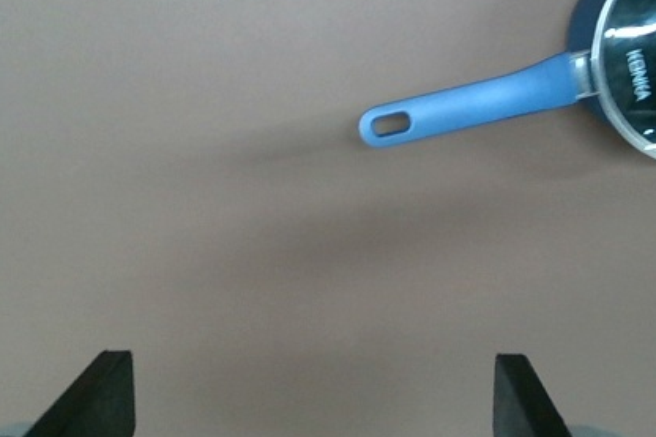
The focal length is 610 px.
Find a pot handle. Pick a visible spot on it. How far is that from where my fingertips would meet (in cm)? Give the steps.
Where the fingertips would meet: pixel (316, 365), depth ~ 16.4 cm
Pot handle: pixel (541, 87), depth ~ 43.4 cm
Ahead = object depth - fingertip depth = 43.4 - 16.4 = 27.0 cm
Right of the fingertips ~ 14.3 cm
Down from the fingertips ~ -9.6 cm
Straight-line distance = sqrt(ahead**2 + right**2 + down**2) = sqrt(27.0**2 + 14.3**2 + (-9.6)**2) = 32.0 cm
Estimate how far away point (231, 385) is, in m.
0.569
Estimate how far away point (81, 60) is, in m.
0.515
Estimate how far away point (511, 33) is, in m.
0.512
